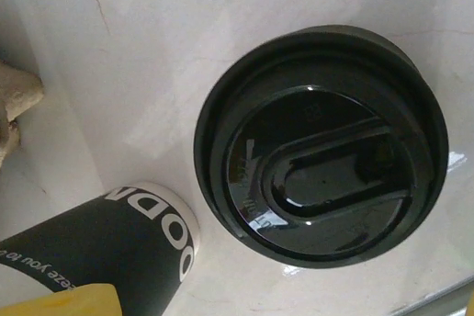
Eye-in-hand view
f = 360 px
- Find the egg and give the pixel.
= not in the image
- At which pixel can you see any cup, and how far away, in cm?
= [105, 261], 14.7 cm
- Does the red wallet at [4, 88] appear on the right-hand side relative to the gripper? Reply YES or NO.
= not in this picture
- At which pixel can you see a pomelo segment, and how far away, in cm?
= can't see any pomelo segment
- sideways + vertical offset from gripper axis to the lid at [321, 169]
(Unit: cm)
= 0.9 right, 2.2 up
